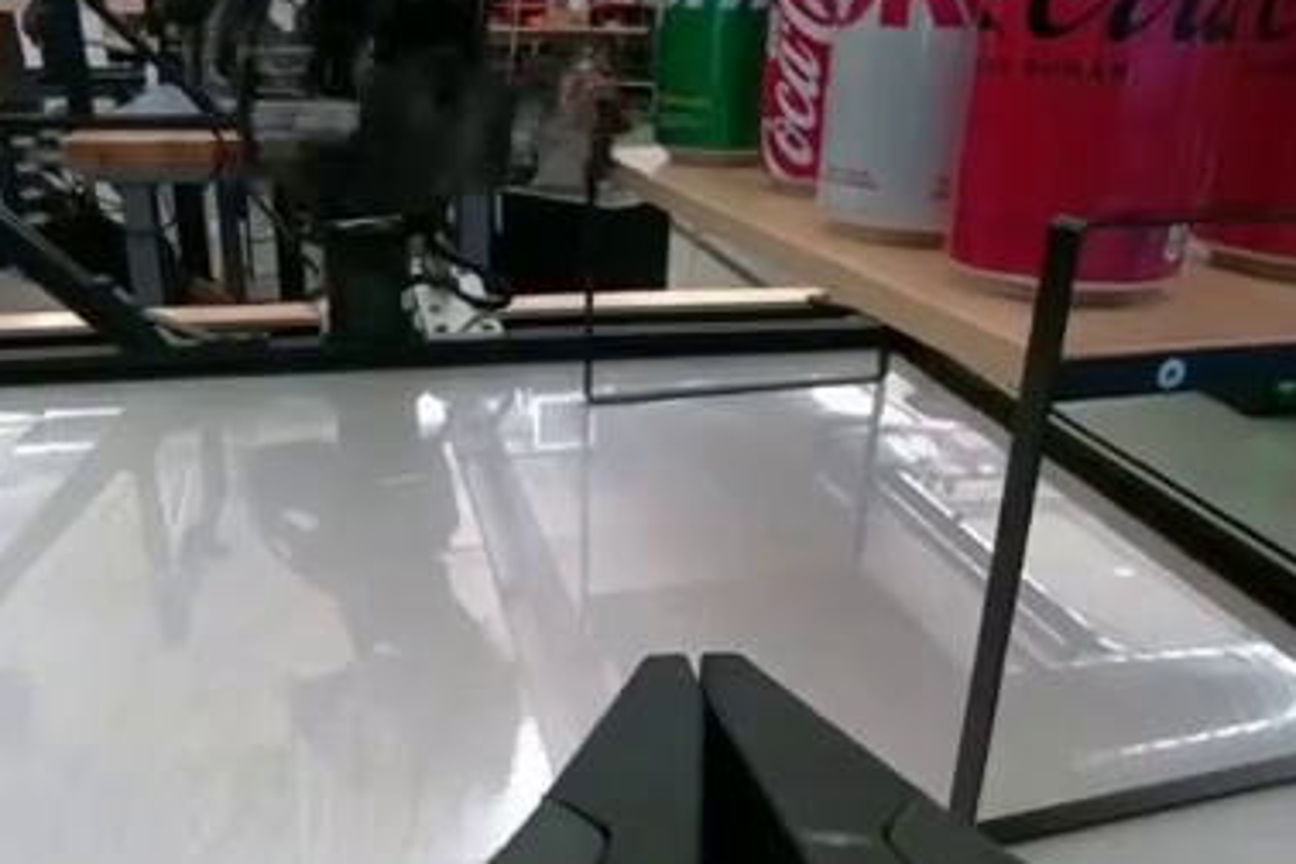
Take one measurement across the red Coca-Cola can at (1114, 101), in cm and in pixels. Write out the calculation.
Actual size: about 6.3 cm
Edges: (973, 88), (1219, 112)
Apparent size = sqrt((1219 - 973)^2 + (112 - 88)^2) = 247 px
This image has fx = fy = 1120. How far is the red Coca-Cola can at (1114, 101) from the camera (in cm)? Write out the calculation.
Distance = focal length * actual size / apparent size = 1120 * 6.3 / 247 = 28.6 cm
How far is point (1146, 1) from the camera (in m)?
0.270
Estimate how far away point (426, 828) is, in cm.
33.9
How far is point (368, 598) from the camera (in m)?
0.466
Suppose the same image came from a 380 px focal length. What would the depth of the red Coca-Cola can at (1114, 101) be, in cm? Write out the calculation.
Distance = focal length * actual size / apparent size = 380 * 6.3 / 247 = 9.7 cm
